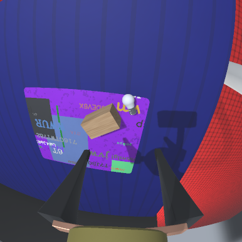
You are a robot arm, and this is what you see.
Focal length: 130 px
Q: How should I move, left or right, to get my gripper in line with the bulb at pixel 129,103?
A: right
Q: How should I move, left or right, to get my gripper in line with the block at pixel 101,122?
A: left
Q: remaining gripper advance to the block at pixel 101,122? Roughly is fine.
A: about 9 cm
